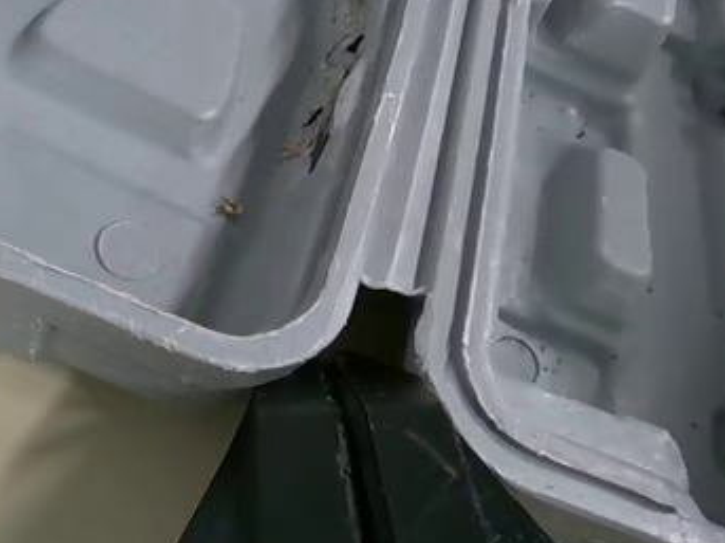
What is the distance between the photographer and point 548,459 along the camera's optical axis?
0.273 feet

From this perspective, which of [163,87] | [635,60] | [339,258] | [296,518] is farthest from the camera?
[635,60]

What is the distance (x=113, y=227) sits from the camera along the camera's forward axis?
0.10 metres

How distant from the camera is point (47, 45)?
0.342 feet

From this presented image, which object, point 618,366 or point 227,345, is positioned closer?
point 227,345

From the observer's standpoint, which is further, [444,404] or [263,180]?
[263,180]

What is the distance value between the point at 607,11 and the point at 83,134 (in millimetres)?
90

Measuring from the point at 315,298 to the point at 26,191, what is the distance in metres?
0.04

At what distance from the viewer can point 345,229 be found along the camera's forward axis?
0.09 metres

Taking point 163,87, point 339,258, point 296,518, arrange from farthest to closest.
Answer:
point 163,87, point 339,258, point 296,518

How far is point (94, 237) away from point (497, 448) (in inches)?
2.08

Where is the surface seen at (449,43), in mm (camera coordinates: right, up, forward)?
(11, 29, 109)

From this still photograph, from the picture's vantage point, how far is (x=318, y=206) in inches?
3.73

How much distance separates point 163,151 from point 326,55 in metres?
0.03

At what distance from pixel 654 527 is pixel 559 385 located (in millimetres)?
33

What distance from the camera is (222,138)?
0.11 meters

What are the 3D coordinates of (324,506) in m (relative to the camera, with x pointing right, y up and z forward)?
(-0.003, -0.018, 0.064)

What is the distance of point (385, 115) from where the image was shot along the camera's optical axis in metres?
0.10

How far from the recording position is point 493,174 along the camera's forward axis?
9.9cm

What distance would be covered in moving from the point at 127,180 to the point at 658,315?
80 mm

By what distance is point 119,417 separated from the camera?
0.305 ft

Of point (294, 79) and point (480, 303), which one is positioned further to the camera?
point (294, 79)

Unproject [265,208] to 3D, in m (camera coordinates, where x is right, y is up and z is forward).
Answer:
(-0.013, 0.008, 0.107)
